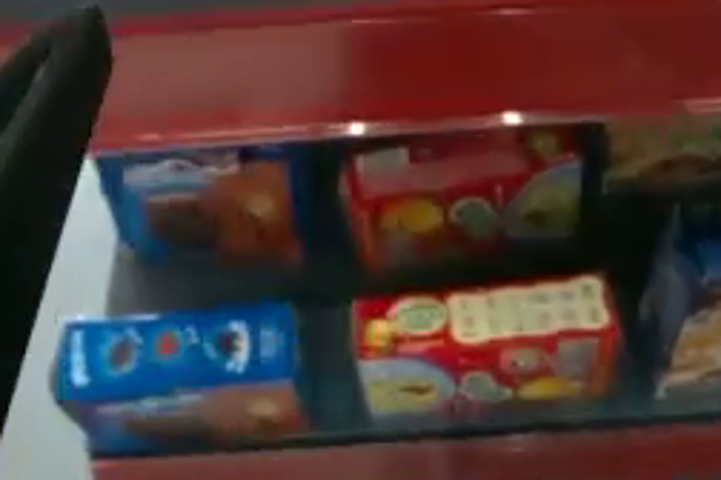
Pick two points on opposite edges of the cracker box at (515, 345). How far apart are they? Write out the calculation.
True size ≈ 13.2 cm
Endpoints: (359, 362), (618, 334)
Size in pixels = √((618 − 359)² + (362 − 334)²) = 261 px
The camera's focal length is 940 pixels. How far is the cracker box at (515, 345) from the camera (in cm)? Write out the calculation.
Distance = focal length × true size / size in pixels = 940 × 13.2 / 261 = 47.5 cm
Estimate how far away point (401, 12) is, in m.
0.192
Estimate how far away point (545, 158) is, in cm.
48.6
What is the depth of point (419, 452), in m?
0.504
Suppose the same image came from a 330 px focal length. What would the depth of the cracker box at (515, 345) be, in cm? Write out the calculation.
Distance = focal length × true size / size in pixels = 330 × 13.2 / 261 = 16.7 cm
